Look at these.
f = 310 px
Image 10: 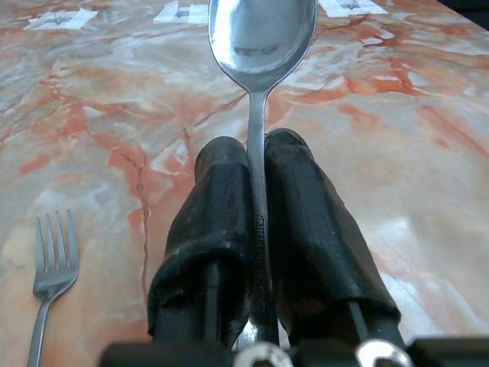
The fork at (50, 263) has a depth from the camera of 18.1cm.
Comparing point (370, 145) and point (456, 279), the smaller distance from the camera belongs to point (456, 279).
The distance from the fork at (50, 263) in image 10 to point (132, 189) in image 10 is 6.9cm.
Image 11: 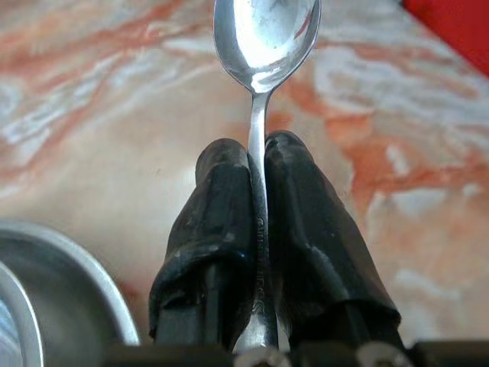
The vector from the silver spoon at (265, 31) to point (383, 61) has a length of 19.9cm.
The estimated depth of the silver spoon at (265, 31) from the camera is 11.6cm.
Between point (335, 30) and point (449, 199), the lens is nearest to point (449, 199).
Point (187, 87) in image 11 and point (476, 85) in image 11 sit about 23.4cm from each other.
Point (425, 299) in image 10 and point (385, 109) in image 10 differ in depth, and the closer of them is point (425, 299) in image 10.
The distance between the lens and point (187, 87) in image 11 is 25.2cm.
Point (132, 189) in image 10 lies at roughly 22.5cm from the camera.
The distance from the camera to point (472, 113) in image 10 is 28.6cm.
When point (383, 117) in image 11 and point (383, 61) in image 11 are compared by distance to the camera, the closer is point (383, 117) in image 11.
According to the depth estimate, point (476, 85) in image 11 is 24.8cm from the camera.
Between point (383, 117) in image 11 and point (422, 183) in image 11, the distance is 6.2cm.
